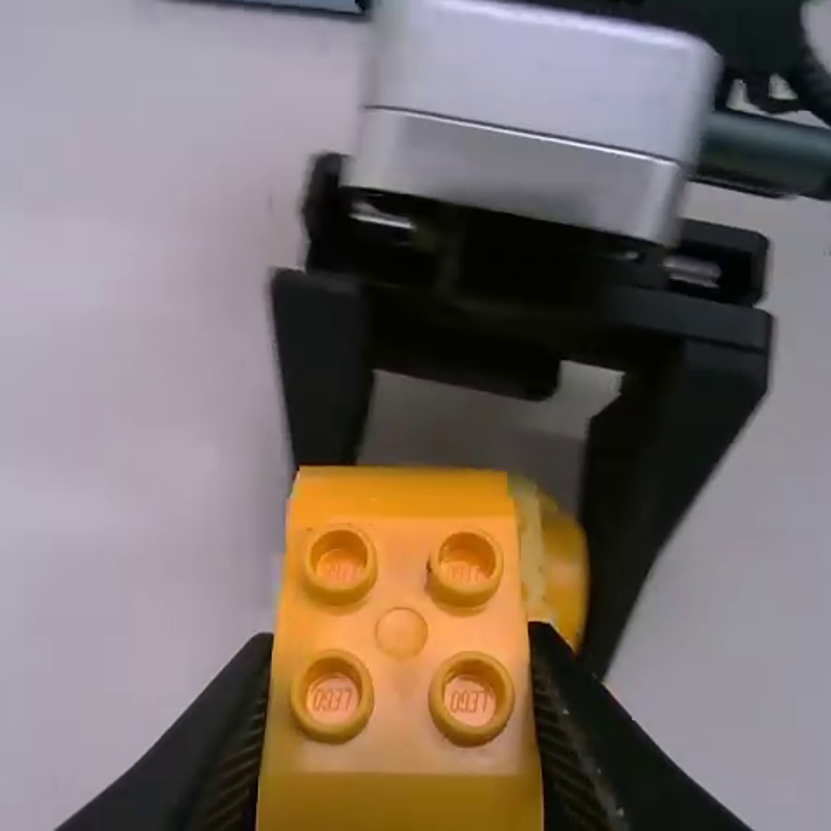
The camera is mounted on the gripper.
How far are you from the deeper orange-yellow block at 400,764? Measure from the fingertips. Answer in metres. Approximately 0.016 m
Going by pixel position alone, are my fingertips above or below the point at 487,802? Above
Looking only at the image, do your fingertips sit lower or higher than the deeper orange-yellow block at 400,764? Higher
